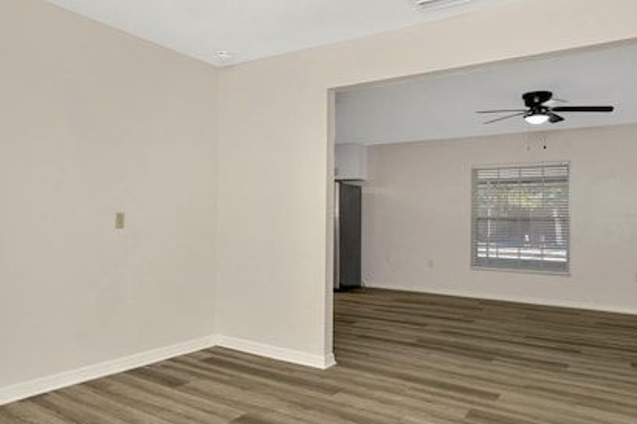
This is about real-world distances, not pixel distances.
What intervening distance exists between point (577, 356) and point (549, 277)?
117 inches

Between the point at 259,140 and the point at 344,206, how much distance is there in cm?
424

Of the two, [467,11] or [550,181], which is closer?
[467,11]

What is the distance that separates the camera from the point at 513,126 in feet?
22.4

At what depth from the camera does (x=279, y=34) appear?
359 centimetres

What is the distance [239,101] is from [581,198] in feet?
16.8

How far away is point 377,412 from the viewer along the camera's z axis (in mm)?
2892

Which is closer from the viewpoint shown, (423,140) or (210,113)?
(210,113)

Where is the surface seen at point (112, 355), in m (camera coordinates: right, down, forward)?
(-1.52, 1.06, 3.48)

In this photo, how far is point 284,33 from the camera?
3561 mm

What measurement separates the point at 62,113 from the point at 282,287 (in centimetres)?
208

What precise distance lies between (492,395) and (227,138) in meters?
2.94

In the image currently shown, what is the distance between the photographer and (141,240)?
3.68 m

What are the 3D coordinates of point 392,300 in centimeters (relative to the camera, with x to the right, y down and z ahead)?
(108, 131, 708)

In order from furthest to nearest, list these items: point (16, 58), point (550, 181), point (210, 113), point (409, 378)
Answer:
point (550, 181) → point (210, 113) → point (409, 378) → point (16, 58)

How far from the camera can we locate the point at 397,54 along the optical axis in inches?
136

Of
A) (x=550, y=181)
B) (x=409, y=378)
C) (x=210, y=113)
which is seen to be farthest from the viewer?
(x=550, y=181)

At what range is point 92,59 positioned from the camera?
11.0ft

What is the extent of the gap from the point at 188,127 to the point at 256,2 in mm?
1401

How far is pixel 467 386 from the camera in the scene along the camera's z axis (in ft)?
11.2

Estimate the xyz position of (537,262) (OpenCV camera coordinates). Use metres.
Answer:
(3.21, 0.74, 7.22)

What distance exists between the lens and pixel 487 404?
3.06 meters

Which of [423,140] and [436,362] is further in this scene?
[423,140]
